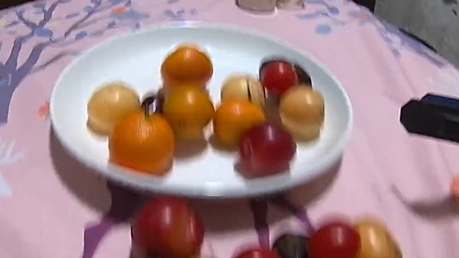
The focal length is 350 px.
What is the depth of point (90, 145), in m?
0.255
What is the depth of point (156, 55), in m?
0.356
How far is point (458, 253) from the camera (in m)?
0.198
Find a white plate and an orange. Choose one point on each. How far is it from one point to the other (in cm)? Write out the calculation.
White plate: pixel (131, 59), depth: about 34.3 cm
Orange: pixel (140, 142), depth: about 21.8 cm
Difference in the image plane: about 10.8 cm
Depth difference = 34.3 - 21.8 = 12.5 cm
Total distance = sqrt(difference in the image plane^2 + depth difference^2) = sqrt(10.8^2 + 12.5^2) = 16.5 cm
